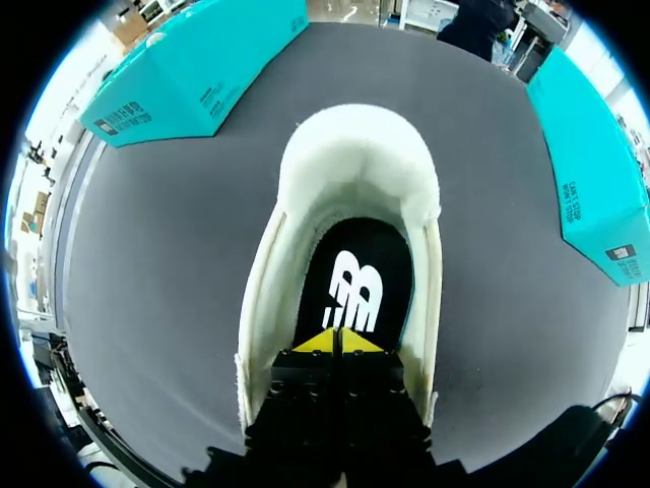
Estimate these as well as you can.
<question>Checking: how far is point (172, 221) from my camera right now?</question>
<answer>17.2 centimeters</answer>
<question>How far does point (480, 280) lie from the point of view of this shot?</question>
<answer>15.0 centimeters</answer>
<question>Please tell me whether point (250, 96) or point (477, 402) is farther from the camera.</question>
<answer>point (250, 96)</answer>
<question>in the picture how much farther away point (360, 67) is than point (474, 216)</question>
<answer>3.2 centimeters</answer>
